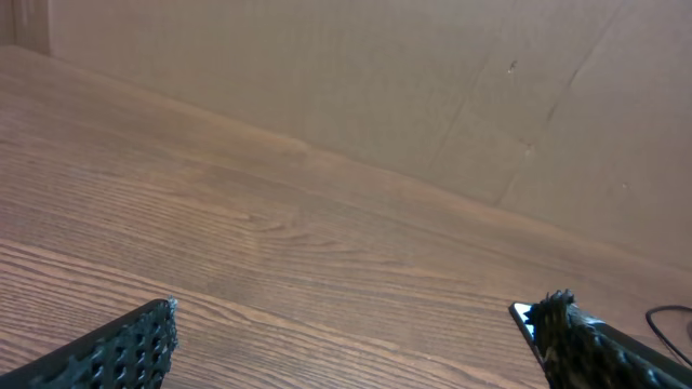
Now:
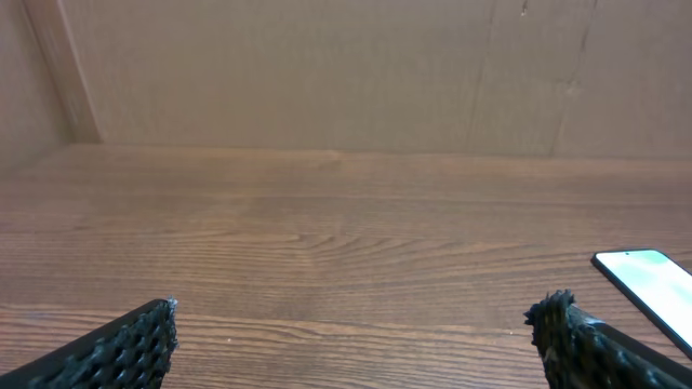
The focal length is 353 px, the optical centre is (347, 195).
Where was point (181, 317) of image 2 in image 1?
[103, 268]
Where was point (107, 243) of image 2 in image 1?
[33, 168]
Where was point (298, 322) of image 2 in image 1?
[230, 303]
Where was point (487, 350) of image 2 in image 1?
[404, 369]
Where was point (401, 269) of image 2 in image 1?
[342, 275]
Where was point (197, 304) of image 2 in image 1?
[125, 259]
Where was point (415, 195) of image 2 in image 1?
[370, 207]
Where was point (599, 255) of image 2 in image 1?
[516, 305]
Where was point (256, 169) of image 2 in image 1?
[220, 136]
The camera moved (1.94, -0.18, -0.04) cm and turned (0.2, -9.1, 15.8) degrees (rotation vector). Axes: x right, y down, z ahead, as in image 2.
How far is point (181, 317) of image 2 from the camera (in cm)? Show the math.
Same point in image 1: (103, 268)
Lens distortion: small
Without the rotation = (103, 268) rotated by (-0.2, 9.1, -15.8) degrees = (203, 314)
Disparity in x = 203 - 181 = 22 px
Pixels from centre = 203 - 347 = -144 px
Depth = (focal length * move right - pixels from centre * move ahead) / disparity = (353 * 1.94 - (-144) * (-0.04)) / 22 = (684.82 - 5.76) / 22 = 679.06 / 22 = 30.9 cm
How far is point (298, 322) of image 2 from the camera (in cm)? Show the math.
Same point in image 1: (230, 303)
Lens distortion: small
Without the rotation = (230, 303) rotated by (-0.2, 9.1, -15.8) degrees = (321, 320)
Disparity in x = 321 - 298 = 23 px
Pixels from centre = 321 - 347 = -26 px
Depth = (focal length * move right - pixels from centre * move ahead) / disparity = (353 * 1.94 - (-26) * (-0.04)) / 23 = (684.82 - 1.04) / 23 = 683.78 / 23 = 29.7 cm
